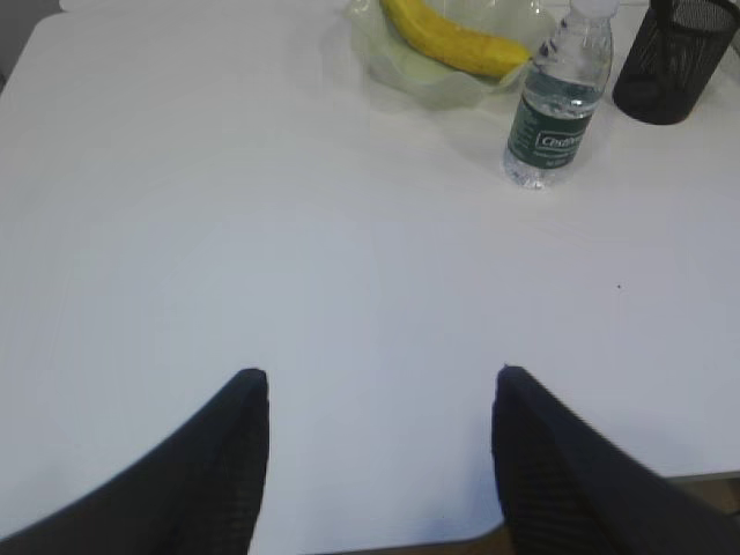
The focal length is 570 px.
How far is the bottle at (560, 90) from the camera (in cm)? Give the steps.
Real size ≈ 5.8 cm
Edges: (525, 78), (596, 102)
Apparent size = √((596 - 525)² + (102 - 78)²) = 75 px
Depth = focal length · real size / apparent size = 570 · 5.8 / 75 = 44.1 cm
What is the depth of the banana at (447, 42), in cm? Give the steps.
Real size ≈ 4.4 cm
Edges: (440, 60), (456, 24)
Apparent size = √((456 - 440)² + (60 - 24)²) = 39 px
Depth = focal length · real size / apparent size = 570 · 4.4 / 39 = 64.3 cm
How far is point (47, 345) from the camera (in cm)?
41.2
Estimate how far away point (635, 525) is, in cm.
6.6
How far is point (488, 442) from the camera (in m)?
0.376
